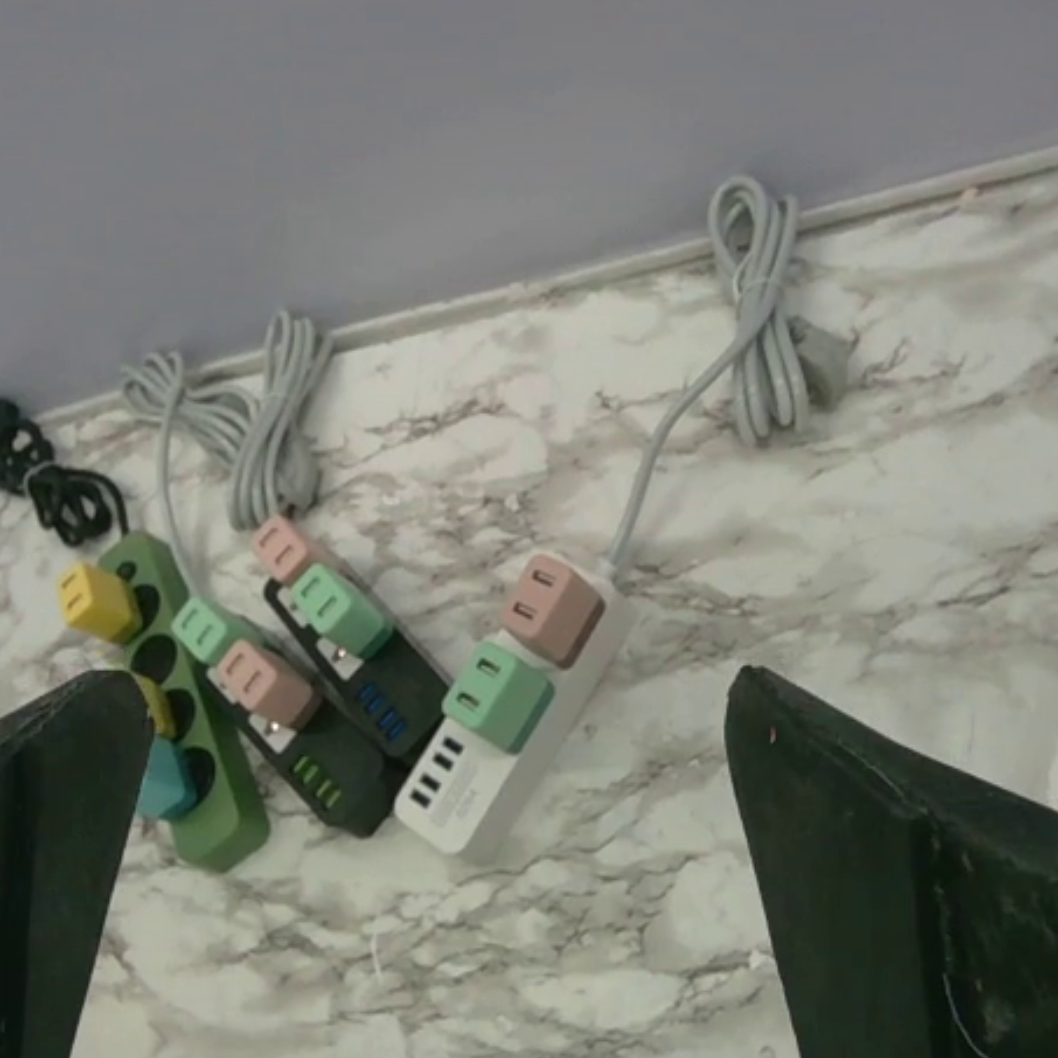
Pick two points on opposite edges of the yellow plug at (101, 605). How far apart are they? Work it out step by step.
Physical size ≈ 5.7 cm
Edges: (58, 584), (142, 626)
Apparent size = √((142 - 58)² + (626 - 584)²) = 94 px
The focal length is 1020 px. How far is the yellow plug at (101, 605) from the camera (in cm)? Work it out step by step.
Distance from the camera = focal length · physical size / apparent size = 1020 · 5.7 / 94 = 61.9 cm
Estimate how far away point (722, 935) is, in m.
0.45
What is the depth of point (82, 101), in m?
0.57
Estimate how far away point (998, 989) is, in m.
0.07
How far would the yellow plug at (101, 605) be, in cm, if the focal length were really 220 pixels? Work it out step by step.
Distance from the camera = focal length · physical size / apparent size = 220 · 5.7 / 94 = 13.3 cm
